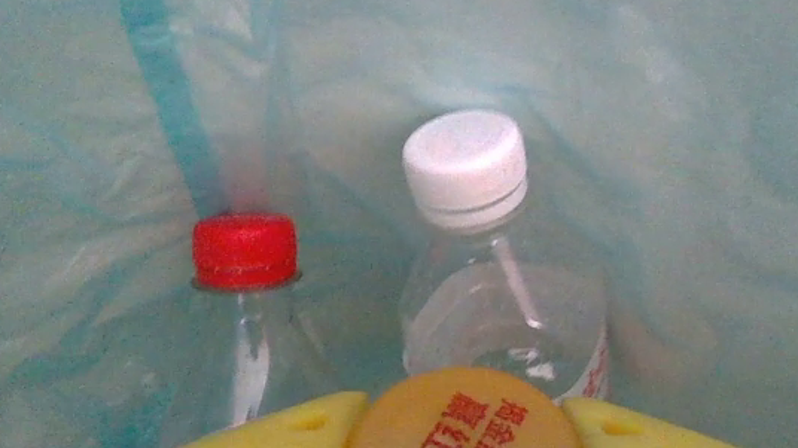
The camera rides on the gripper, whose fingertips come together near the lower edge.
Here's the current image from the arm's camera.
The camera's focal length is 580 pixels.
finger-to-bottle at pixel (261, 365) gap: 11.0 cm
